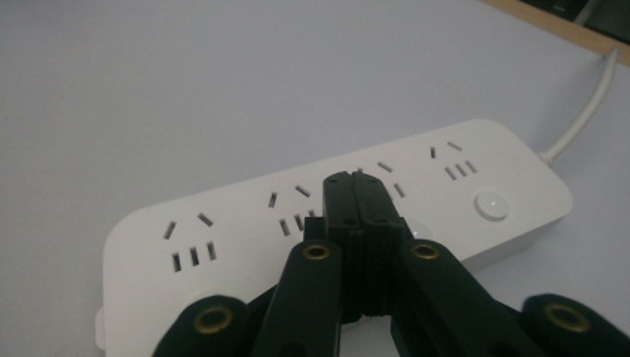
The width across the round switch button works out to 0.6 in.
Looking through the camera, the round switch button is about 5.7 in away.
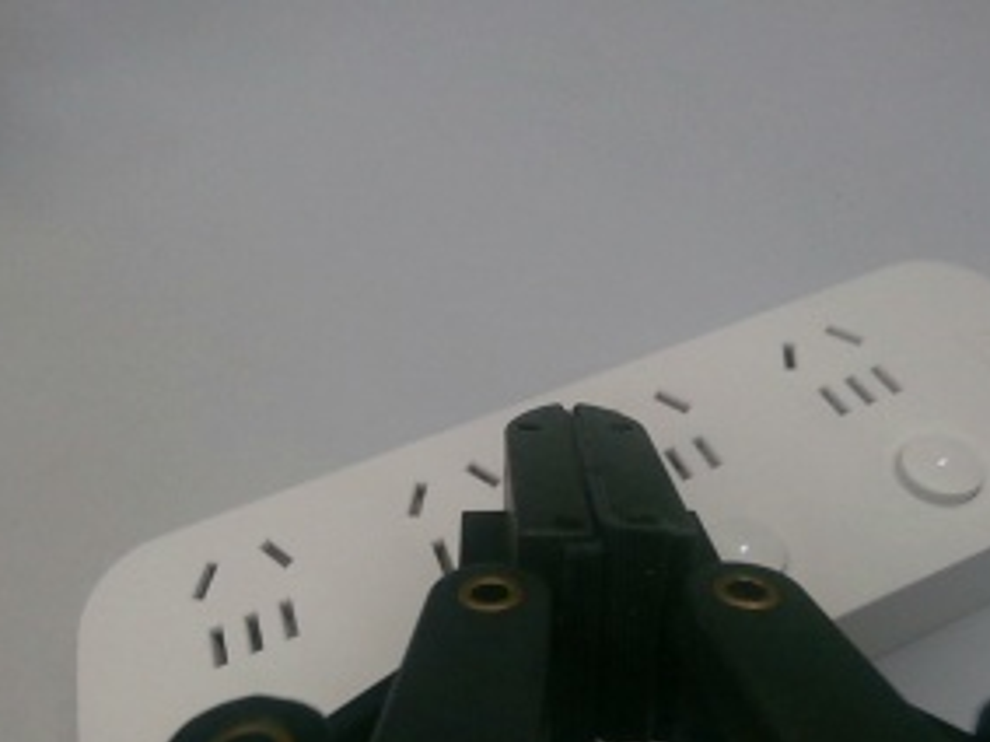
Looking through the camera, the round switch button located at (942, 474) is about 5.5 in away.
